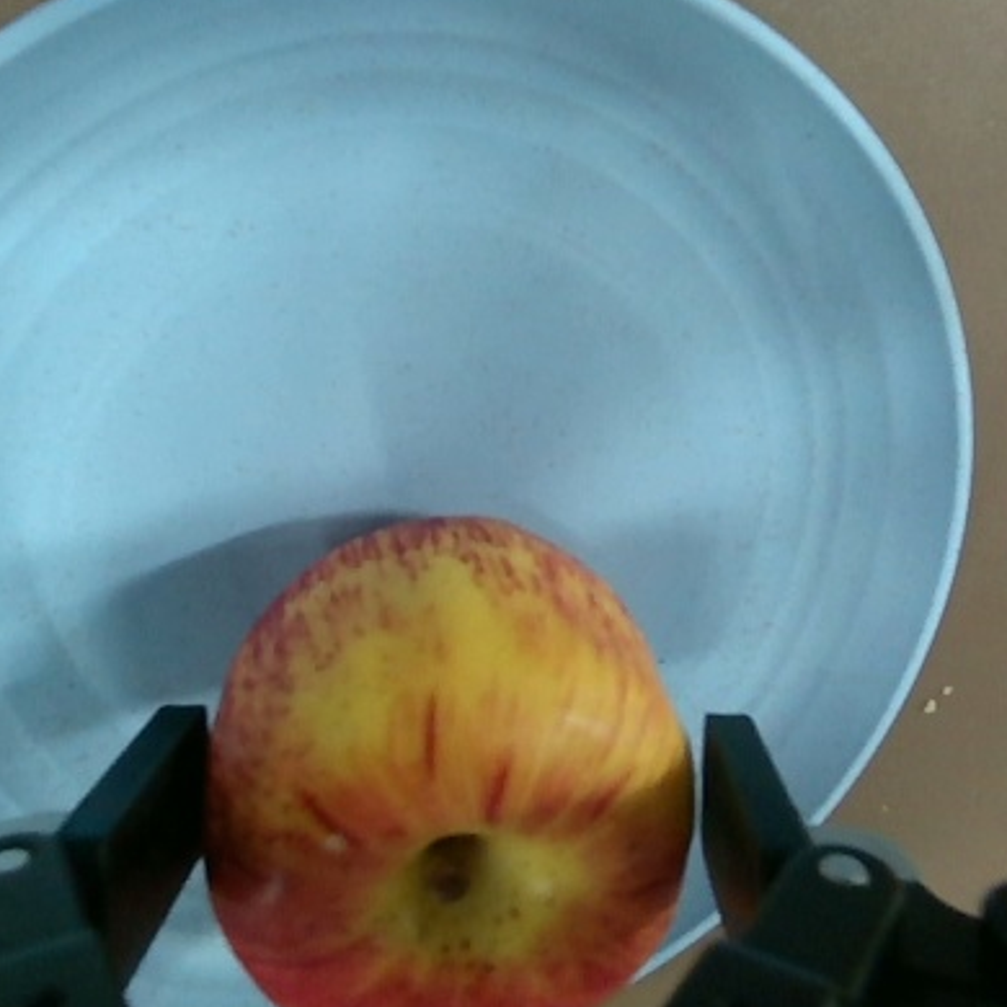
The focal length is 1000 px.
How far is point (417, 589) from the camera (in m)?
0.135
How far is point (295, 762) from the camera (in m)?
0.125
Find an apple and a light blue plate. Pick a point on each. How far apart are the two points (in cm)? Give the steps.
Apple: pixel (450, 770), depth ~ 12.3 cm
Light blue plate: pixel (318, 228), depth ~ 15.9 cm
Difference across the image ~ 7.7 cm
Depth difference = 15.9 - 12.3 = 3.6 cm
Straight-line distance = sqrt(difference across the image**2 + depth difference**2) = sqrt(7.7**2 + 3.6**2) = 8.5 cm
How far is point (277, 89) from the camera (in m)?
0.146
